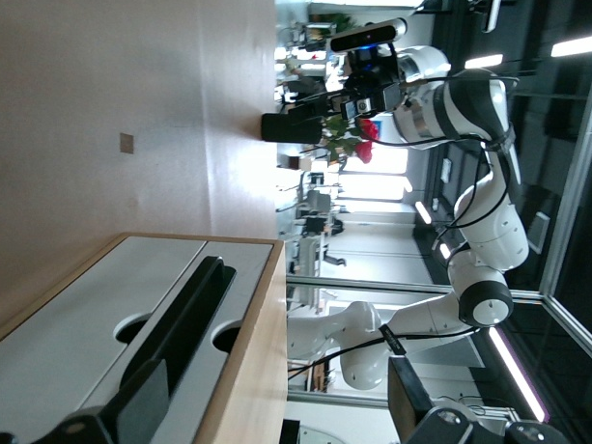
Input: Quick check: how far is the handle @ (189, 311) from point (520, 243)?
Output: 25.2 in.
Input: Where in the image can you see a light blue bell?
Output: Not found.
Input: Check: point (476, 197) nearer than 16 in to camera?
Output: Nope.
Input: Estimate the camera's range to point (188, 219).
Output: 26.8 in.
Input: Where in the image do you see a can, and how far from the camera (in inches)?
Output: Not visible.
